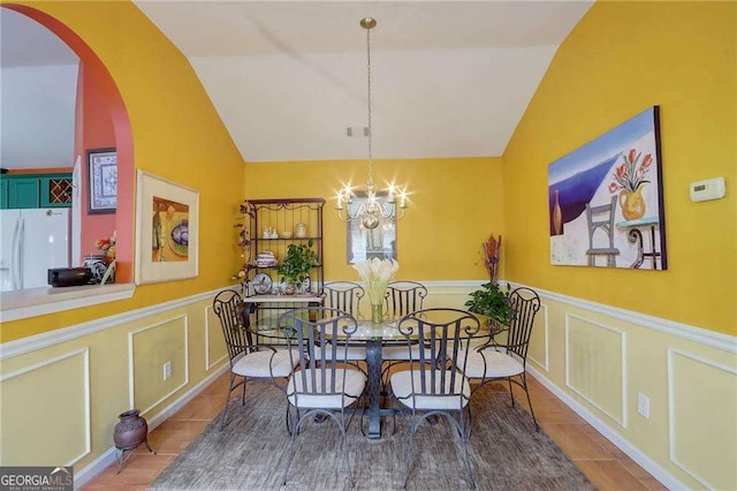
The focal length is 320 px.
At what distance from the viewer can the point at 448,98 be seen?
134 inches

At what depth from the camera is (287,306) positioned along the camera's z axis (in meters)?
4.20

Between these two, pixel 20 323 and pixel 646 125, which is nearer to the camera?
pixel 20 323

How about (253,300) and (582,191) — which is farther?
(253,300)

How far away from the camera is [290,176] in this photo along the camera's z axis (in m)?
4.30

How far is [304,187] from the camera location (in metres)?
4.29

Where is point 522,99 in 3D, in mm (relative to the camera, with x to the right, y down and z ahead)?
(1625, -1539, 3373)

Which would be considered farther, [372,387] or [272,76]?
[272,76]

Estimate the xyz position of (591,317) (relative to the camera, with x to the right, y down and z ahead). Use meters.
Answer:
(1.70, 0.55, 2.43)

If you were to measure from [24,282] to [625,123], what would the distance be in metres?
6.20

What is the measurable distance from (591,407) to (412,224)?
2601 millimetres

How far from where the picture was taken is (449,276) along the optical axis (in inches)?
166

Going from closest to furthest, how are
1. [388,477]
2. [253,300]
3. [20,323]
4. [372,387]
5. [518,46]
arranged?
[20,323]
[388,477]
[372,387]
[518,46]
[253,300]

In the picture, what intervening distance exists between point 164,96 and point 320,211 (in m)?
2.05

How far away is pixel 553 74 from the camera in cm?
293

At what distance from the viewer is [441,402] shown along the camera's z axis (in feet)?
6.23

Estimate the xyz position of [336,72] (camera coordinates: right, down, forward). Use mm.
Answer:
(-310, -1695, 3121)

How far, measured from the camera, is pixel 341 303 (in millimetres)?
4215

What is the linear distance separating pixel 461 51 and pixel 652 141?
179cm

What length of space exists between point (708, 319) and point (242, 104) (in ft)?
13.4

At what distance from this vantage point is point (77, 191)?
2.62m

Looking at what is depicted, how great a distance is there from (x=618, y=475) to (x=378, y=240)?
3044 mm

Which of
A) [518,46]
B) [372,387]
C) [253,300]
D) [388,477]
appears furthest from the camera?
[253,300]
